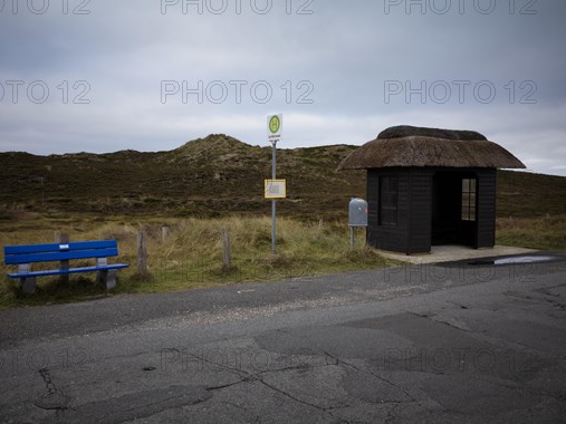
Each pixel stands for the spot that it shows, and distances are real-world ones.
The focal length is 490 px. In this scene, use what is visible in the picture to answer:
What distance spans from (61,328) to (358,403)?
4.00 meters

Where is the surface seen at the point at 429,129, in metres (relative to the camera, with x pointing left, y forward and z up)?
(-4.41, 14.94, 2.48)

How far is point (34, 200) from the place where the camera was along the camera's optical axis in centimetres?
3997

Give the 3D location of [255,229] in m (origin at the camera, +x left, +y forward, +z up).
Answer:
(0.92, 16.11, -0.57)

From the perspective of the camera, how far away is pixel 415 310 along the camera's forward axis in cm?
727

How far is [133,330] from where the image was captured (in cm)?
614

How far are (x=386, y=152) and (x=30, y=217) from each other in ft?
79.4

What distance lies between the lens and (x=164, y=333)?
6.06m

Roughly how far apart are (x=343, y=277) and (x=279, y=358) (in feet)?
16.8

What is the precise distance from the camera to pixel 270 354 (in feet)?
17.4

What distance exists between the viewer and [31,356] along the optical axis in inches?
202

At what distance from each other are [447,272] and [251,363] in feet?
22.5

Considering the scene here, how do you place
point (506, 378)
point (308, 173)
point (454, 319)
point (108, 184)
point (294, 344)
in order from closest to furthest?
point (506, 378) < point (294, 344) < point (454, 319) < point (108, 184) < point (308, 173)

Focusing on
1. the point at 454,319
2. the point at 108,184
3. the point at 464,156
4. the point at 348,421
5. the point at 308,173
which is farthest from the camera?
the point at 308,173

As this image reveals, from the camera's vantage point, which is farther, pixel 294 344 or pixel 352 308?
pixel 352 308

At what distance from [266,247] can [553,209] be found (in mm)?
32639

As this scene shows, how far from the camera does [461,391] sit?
4430mm

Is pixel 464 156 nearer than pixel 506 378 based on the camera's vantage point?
No

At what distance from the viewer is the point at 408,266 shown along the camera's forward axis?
38.4 feet

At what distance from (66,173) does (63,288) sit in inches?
1942

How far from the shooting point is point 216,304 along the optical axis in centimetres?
764

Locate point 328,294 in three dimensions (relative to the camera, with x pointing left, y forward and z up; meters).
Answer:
(-0.78, 8.46, -1.41)

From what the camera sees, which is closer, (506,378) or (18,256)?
(506,378)
